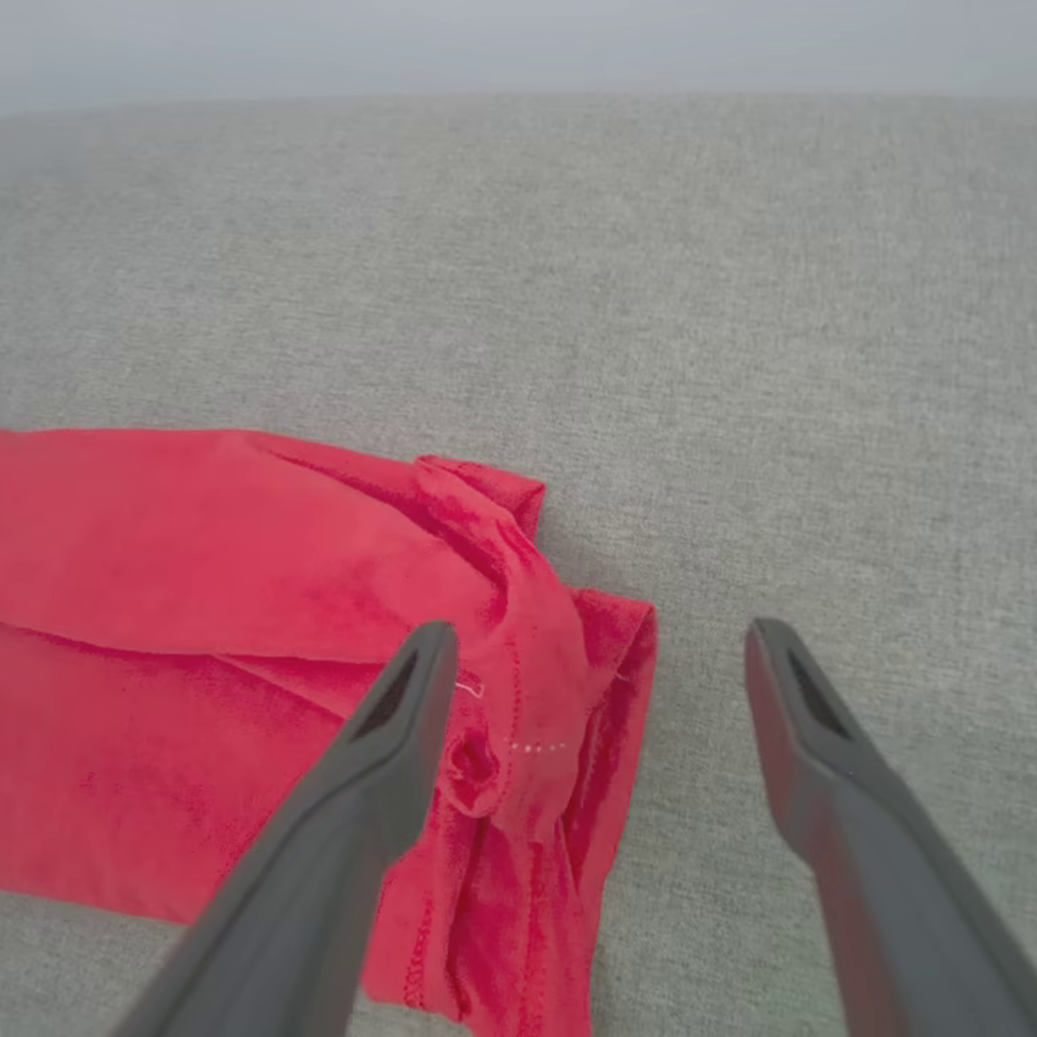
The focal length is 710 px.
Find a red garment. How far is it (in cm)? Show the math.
Position in the image: (131, 599)
Opposite edges: (97, 905), (184, 432)
Size in pixels = √((184 − 97)² + (905 − 432)²) = 481 px
True size ≈ 14.2 cm
Distance = focal length × true size ÷ size in pixels = 710 × 14.2 ÷ 481 = 21.0 cm
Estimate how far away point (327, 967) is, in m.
0.061
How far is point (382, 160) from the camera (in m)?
0.320
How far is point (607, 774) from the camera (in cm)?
18.2
